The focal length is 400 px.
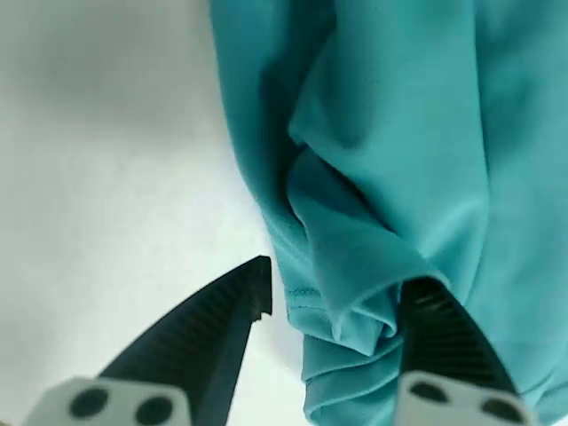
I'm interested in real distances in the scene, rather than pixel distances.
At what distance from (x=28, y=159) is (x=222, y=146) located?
0.077 m

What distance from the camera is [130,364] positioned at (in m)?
0.084

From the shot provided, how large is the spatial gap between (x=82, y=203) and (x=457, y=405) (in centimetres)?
15.6

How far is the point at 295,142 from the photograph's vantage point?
14.4 centimetres

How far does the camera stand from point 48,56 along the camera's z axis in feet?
0.473

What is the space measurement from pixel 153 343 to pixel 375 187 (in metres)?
0.079

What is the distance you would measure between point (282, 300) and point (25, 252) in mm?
116

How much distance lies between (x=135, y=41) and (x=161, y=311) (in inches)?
4.65

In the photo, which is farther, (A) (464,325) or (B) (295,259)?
(B) (295,259)

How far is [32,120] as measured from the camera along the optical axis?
154 mm

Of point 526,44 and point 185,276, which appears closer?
point 526,44

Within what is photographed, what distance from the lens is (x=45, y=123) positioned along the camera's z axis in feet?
0.506

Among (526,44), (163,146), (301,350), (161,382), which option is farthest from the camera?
(301,350)

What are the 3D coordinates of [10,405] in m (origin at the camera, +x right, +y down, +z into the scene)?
(-0.152, 0.103, 0.213)

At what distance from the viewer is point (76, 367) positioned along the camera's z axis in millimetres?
204

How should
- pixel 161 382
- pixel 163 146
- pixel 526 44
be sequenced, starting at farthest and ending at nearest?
pixel 163 146, pixel 526 44, pixel 161 382

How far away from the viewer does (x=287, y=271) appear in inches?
6.49

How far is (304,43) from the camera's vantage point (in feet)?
0.450

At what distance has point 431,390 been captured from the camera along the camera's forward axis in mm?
76

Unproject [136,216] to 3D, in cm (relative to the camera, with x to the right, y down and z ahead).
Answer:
(-6.7, 0.1, 17.1)

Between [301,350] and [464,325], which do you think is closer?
[464,325]

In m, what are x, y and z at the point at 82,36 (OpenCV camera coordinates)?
(-0.074, -0.063, 0.142)

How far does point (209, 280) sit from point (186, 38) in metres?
0.102
